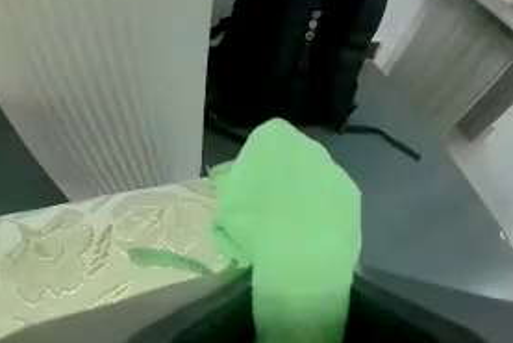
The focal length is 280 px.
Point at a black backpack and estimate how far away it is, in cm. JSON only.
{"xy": [300, 23], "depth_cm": 50.1}
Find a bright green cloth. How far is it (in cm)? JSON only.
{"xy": [291, 217], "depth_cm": 9.9}
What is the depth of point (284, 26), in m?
0.495
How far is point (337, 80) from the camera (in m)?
0.646
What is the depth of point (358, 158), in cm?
75.3
